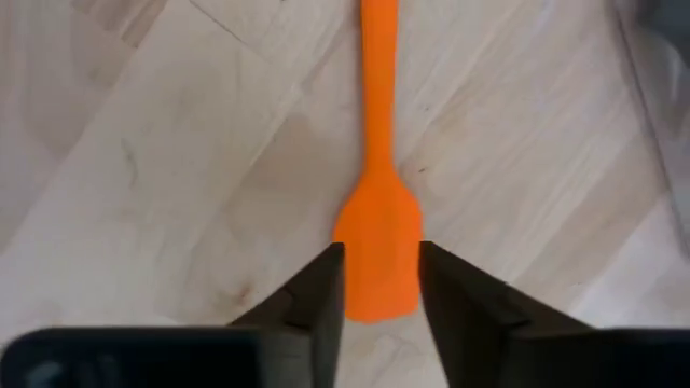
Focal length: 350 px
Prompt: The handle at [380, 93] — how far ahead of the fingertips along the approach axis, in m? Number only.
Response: 0.032

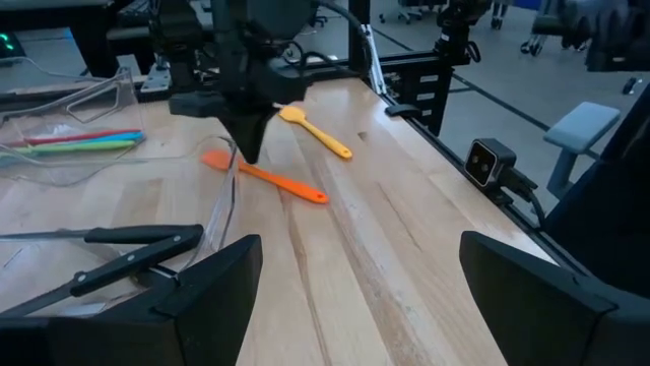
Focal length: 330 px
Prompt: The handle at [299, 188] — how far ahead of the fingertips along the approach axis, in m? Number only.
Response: 0.270

